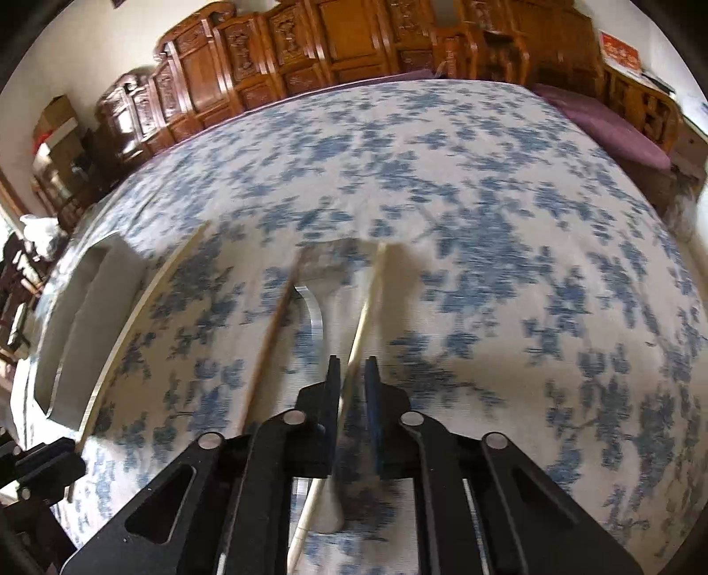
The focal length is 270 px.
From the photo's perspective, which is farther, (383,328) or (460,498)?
(383,328)

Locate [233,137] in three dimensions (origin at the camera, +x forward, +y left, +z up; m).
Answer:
(0.398, 0.215, 0.292)

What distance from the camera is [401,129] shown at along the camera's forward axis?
0.265 metres

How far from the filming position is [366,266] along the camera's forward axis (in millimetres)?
168

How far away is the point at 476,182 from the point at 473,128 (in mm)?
119

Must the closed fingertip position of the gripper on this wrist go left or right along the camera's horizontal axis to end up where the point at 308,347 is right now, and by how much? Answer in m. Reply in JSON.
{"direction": "left", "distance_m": 0.025}

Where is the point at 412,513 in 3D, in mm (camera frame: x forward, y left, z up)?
(90, -26, -95)

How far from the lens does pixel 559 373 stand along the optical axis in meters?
0.106

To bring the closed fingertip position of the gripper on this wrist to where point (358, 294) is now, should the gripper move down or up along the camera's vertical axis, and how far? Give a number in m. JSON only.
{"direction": "up", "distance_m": 0.039}

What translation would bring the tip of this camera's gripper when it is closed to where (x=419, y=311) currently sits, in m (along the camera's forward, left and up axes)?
(0.014, -0.035, 0.029)

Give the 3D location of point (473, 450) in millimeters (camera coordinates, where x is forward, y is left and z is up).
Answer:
(66, -36, -45)

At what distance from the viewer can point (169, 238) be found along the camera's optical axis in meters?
0.256

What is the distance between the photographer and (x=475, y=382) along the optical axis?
117 millimetres

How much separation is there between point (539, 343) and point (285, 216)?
0.204 meters

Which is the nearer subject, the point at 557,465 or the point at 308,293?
the point at 557,465

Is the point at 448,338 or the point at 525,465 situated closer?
the point at 525,465

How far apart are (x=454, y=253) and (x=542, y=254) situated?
62 millimetres

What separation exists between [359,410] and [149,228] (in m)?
0.365

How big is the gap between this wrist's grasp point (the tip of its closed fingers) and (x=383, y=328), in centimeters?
2.9

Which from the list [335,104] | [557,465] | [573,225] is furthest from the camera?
[335,104]

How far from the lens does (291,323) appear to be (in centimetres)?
15.8

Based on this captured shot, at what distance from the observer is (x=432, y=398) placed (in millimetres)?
118

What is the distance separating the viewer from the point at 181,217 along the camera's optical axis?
0.273 m

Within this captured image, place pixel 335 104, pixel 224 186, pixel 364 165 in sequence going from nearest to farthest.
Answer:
pixel 364 165, pixel 224 186, pixel 335 104

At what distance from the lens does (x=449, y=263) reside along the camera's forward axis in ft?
0.511

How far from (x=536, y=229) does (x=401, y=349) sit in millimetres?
129

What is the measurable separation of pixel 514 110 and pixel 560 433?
40.3 cm
